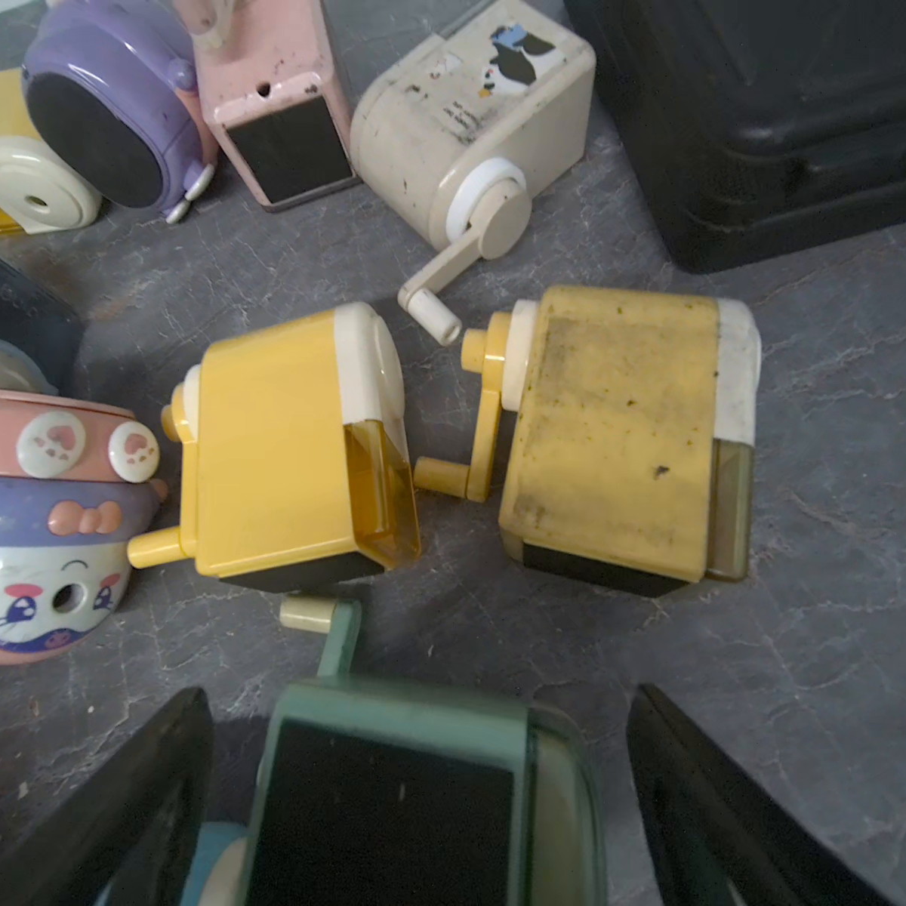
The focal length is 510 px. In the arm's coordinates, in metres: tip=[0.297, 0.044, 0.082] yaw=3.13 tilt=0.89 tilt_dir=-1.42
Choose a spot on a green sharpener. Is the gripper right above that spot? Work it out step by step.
Green sharpener: pixel (416, 785)
Where the gripper would land: (427, 733)
Offset right in the picture ≈ -0.002 m
Offset up in the picture ≈ -0.007 m
Picture right, in the arm's axes = (cos(yaw), sin(yaw)) = (cos(3.13), sin(3.13)) = (-1.000, 0.012)
Picture up, in the arm's axes = (-sin(yaw), cos(yaw)) = (-0.012, -1.000)
Move = offset right × picture right + offset up × picture up = -0.002 × (-1.000, 0.012) + (-0.007) × (-0.012, -1.000) = (0.002, 0.007) m
New position = tip + move = (0.297, 0.044) + (0.002, 0.007) = (0.299, 0.051) m
Length of the move = √(0.002² + 0.007²) = 0.007 m
Lined up (within 0.02 m)? 0.007 < 0.02, so yes
